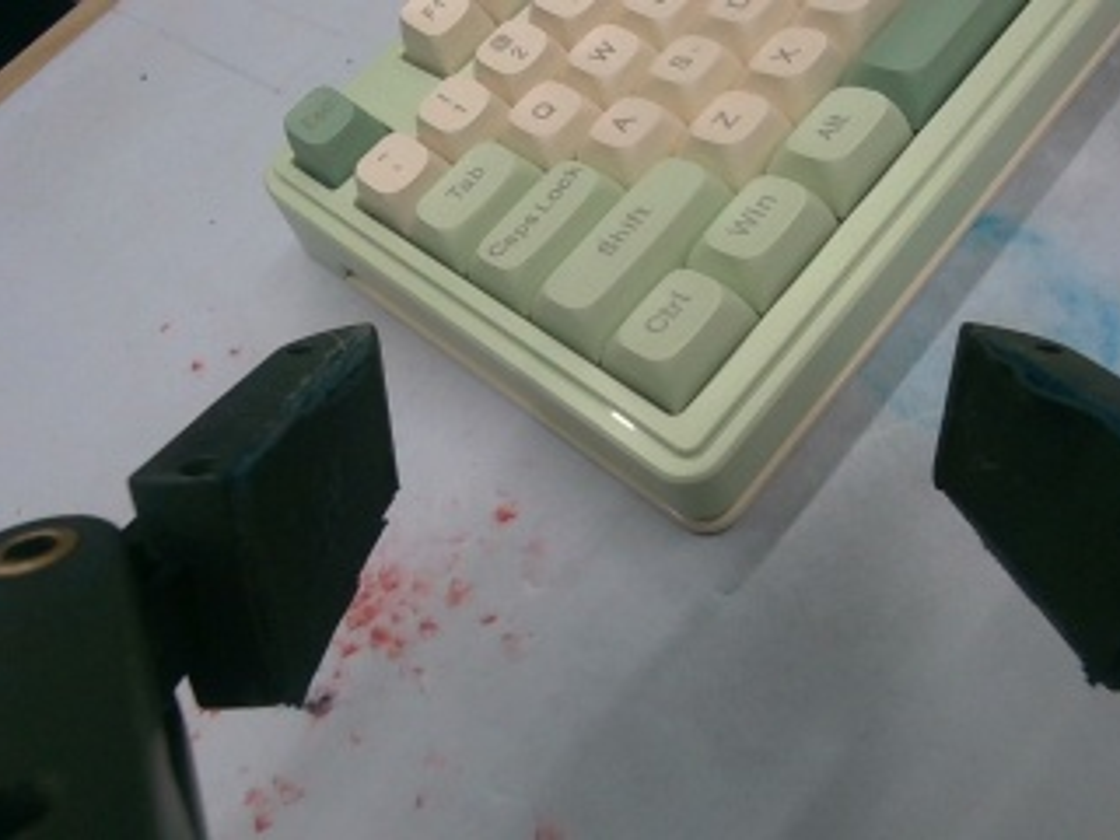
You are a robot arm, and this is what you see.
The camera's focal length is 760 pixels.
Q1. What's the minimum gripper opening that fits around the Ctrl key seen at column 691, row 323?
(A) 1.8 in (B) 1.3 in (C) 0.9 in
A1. C

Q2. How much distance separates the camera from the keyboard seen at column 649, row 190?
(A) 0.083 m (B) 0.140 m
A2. B

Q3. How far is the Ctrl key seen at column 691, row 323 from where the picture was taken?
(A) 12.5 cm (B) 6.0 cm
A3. A

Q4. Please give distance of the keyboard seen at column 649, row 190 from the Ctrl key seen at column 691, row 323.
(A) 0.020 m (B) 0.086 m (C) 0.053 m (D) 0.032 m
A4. D

